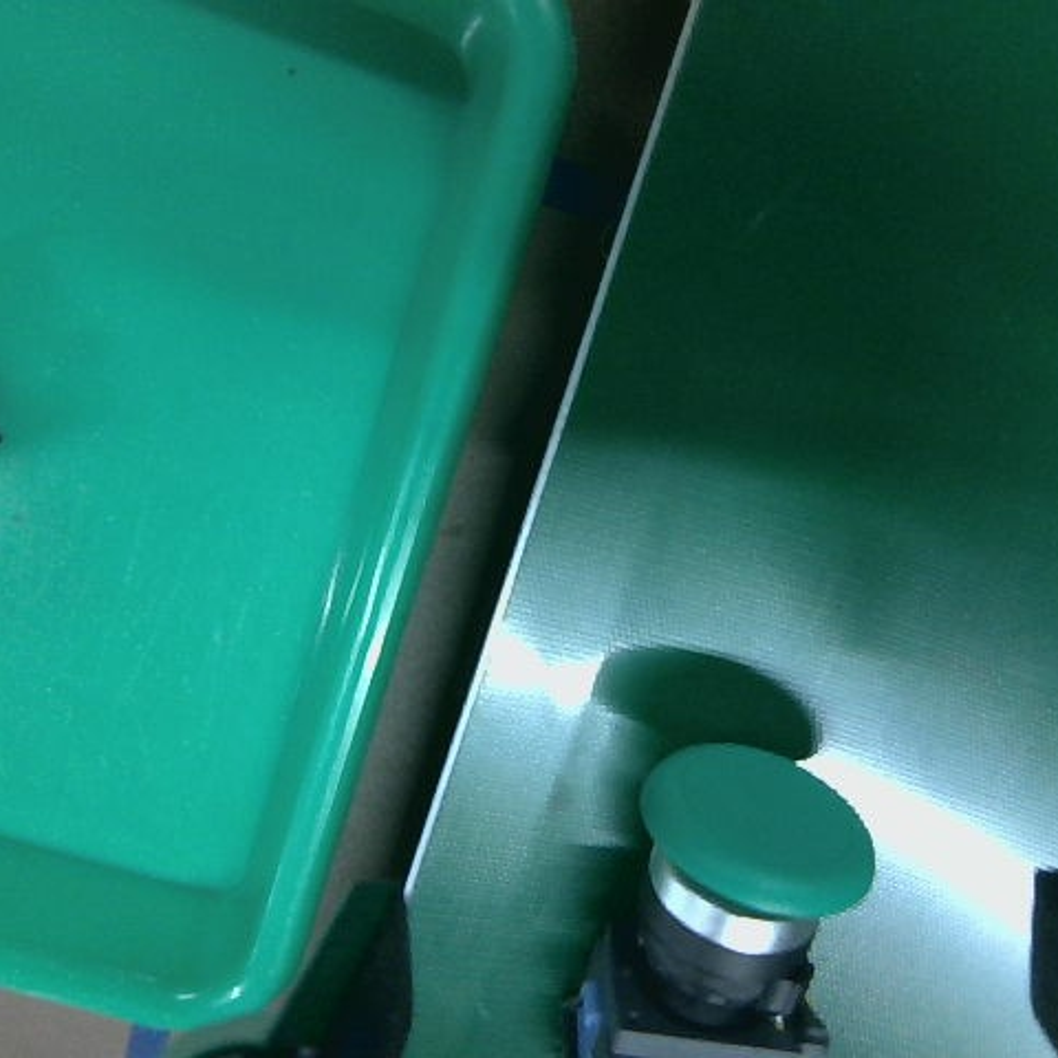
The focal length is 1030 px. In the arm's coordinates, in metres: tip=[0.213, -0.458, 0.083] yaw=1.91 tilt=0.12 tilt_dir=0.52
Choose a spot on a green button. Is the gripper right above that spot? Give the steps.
Green button: at (754, 823)
Spot straight below the gripper: (712, 895)
Error right in the image ≈ 0.008 m
Error up in the image ≈ 0.008 m
Image right, in the arm's axes = (cos(yaw), sin(yaw)) = (cos(1.91), sin(1.91)) = (-0.333, 0.943)
Image up, in the arm's axes = (-sin(yaw), cos(yaw)) = (-0.943, -0.333)
Move = error right × image right + error up × image up = 0.008 × (-0.333, 0.943) + 0.008 × (-0.943, -0.333) = (-0.010, 0.005) m
Goal = tip + move = (0.213, -0.458) + (-0.010, 0.005) = (0.203, -0.453) m
Distance to move = √((-0.010)² + 0.005²) = 0.011 m
Lined up (within 0.02 m)? 0.011 < 0.02, so yes
